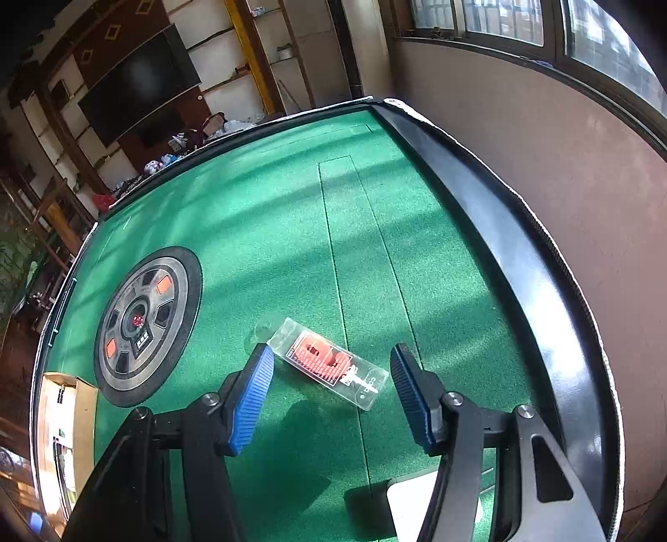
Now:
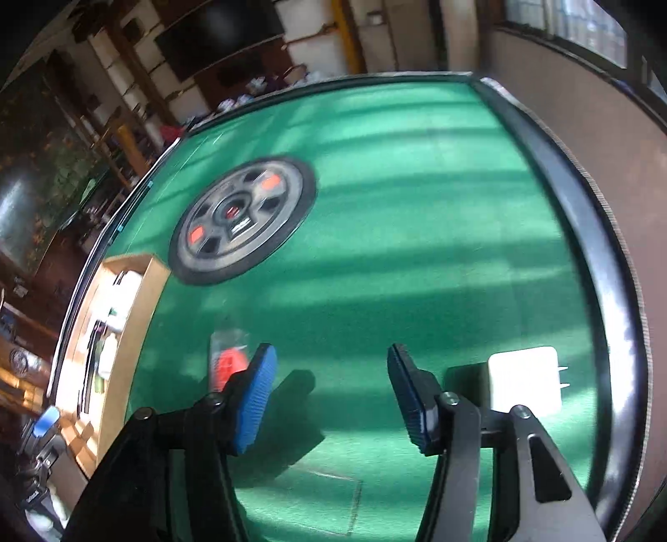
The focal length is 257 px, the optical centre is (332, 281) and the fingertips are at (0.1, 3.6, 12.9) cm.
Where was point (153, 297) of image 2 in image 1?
[89, 417]
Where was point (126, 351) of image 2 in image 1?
[81, 471]
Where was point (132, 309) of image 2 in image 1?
[74, 431]
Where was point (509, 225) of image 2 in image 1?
[415, 297]
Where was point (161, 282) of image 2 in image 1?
[92, 400]
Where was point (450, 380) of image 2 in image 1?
[350, 506]
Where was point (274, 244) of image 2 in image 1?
[170, 362]
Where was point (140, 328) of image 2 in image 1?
[86, 448]
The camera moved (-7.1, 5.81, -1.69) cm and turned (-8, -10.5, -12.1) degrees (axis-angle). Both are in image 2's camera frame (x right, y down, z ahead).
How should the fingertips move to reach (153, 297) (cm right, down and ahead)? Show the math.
Match in image 1: (89, 417)
Lens distortion: too large to triangulate
Depth: about 25.9 cm
Right of the camera: about -22.0 cm
Down from the camera: about 2.0 cm
Offset = (right, down, depth) - fingertips = (-22.0, 2.0, 25.9) - (0.1, 3.6, 12.9) = (-22.1, -1.6, 13.0) cm
Between the fingers? no
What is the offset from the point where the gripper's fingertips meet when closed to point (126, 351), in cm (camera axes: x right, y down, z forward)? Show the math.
Match in image 1: (81, 471)
Lens distortion: too large to triangulate
Depth: about 21.2 cm
Right of the camera: about -23.1 cm
Down from the camera: about 7.9 cm
Offset = (right, down, depth) - fingertips = (-23.1, 7.9, 21.2) - (0.1, 3.6, 12.9) = (-23.2, 4.3, 8.3) cm
Between the fingers? no
